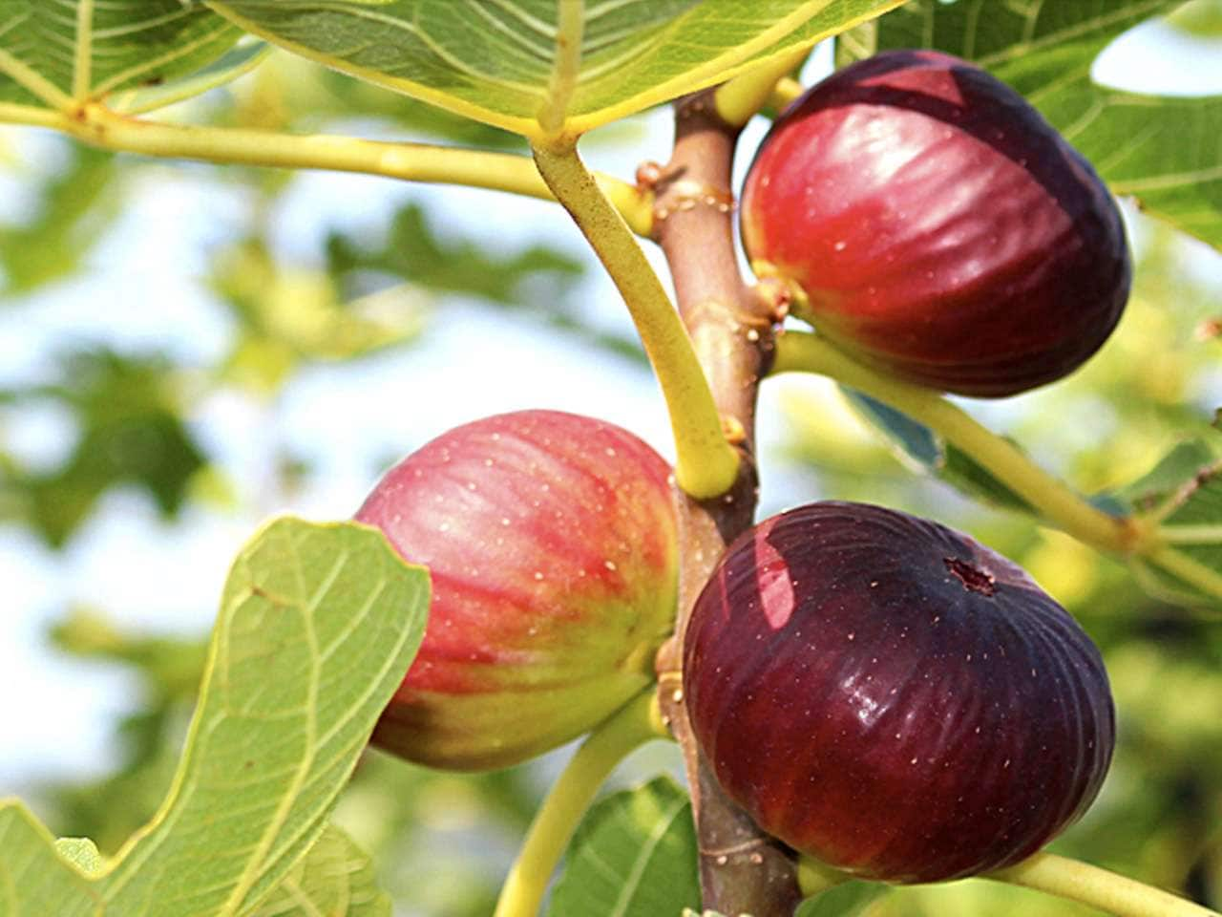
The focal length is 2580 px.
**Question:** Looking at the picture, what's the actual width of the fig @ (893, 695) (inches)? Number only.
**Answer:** 1.9

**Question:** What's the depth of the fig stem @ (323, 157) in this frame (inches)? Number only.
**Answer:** 12.4

